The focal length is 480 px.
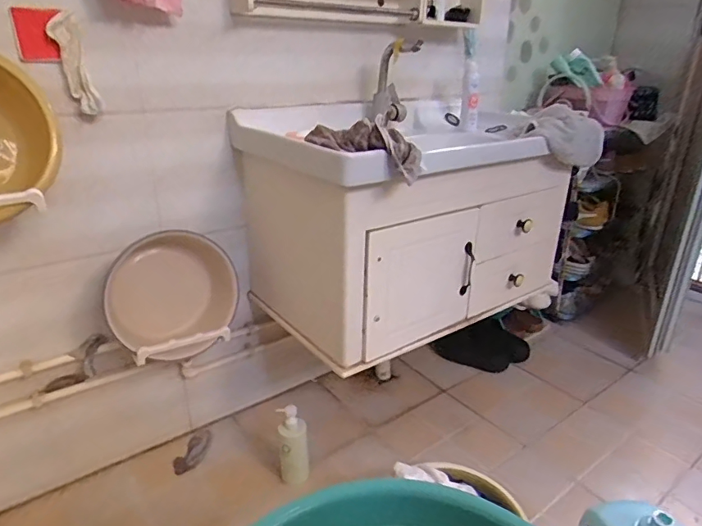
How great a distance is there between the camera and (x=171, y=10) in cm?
97.6

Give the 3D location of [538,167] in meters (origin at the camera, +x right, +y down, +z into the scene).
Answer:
(0.472, -0.241, 1.214)

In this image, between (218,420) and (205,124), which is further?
(218,420)

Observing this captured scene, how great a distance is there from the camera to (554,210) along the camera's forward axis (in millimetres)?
1362

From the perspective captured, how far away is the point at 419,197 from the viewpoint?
99.1 cm

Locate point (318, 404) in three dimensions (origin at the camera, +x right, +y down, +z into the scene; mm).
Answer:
(-99, 433, 1476)

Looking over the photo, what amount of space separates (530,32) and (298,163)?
133.1 cm

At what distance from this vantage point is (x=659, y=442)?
138.1 cm

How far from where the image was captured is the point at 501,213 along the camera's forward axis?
1207 millimetres

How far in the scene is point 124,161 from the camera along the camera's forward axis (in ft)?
3.410

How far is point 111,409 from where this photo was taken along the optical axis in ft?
4.008

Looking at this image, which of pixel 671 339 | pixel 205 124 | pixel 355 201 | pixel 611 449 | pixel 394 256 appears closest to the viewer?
pixel 355 201

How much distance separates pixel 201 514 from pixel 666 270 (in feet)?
7.119

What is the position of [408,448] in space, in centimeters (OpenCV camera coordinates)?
(16.7, 53.7, 139.5)

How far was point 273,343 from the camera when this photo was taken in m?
1.450

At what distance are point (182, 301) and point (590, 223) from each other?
60.08 inches

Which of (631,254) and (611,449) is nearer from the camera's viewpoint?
(611,449)

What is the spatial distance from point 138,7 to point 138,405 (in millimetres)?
943

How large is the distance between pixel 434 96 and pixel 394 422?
101.2 cm

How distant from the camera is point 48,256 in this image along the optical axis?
3.288ft

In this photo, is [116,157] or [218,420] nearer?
[116,157]

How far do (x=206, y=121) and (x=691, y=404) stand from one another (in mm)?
1669

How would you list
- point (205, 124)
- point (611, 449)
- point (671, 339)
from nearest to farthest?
point (205, 124)
point (611, 449)
point (671, 339)
